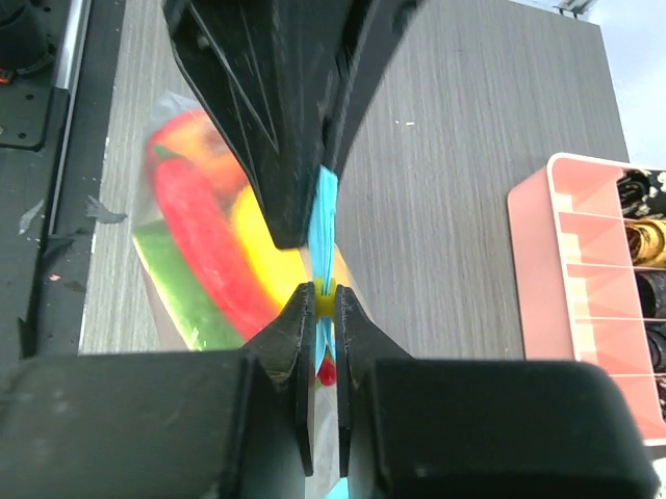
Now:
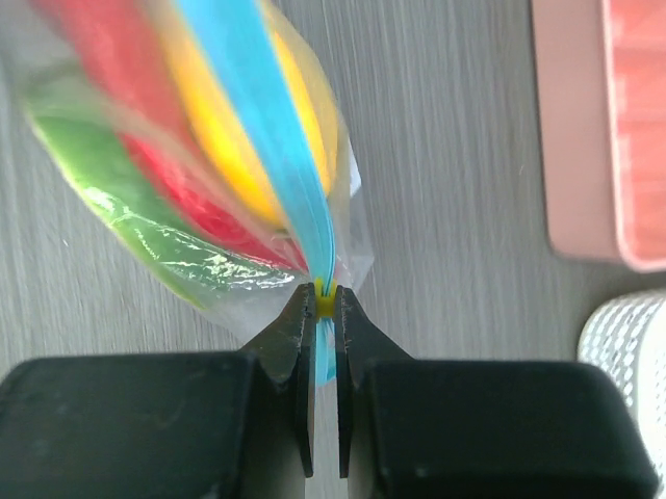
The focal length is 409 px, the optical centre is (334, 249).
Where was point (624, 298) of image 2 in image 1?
hidden
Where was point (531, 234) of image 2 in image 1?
hidden
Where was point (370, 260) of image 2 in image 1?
hidden
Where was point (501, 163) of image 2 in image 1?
[490, 344]
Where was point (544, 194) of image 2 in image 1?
hidden
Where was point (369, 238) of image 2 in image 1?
hidden
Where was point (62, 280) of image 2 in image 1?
hidden
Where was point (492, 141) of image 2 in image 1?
[483, 326]
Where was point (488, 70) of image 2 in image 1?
[479, 270]
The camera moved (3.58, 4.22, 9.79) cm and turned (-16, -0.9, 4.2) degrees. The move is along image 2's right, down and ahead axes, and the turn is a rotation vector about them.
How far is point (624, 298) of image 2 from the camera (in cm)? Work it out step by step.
Match in image 1: hidden, so can't triangulate
Estimated depth ≈ 37.3 cm
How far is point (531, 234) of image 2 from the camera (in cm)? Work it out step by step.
Match in image 1: hidden, so can't triangulate
Estimated depth ≈ 37.8 cm
